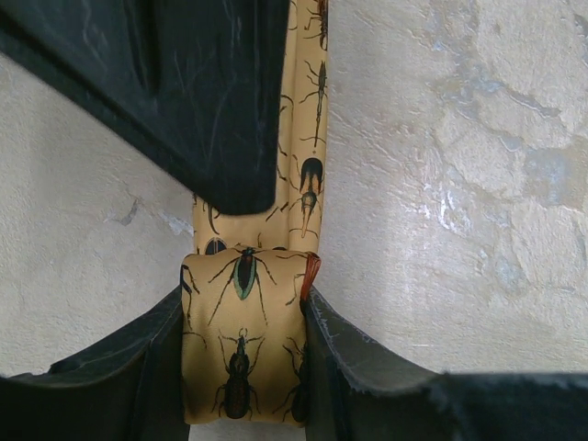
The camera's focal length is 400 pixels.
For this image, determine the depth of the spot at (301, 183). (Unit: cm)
approximately 14.8 cm
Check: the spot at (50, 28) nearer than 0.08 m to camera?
yes
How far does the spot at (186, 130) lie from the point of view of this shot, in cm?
approximately 7.6 cm
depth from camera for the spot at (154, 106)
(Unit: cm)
approximately 7.1 cm
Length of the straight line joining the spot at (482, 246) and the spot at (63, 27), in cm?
approximately 15.6 cm
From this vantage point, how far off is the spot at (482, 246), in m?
approximately 0.162 m
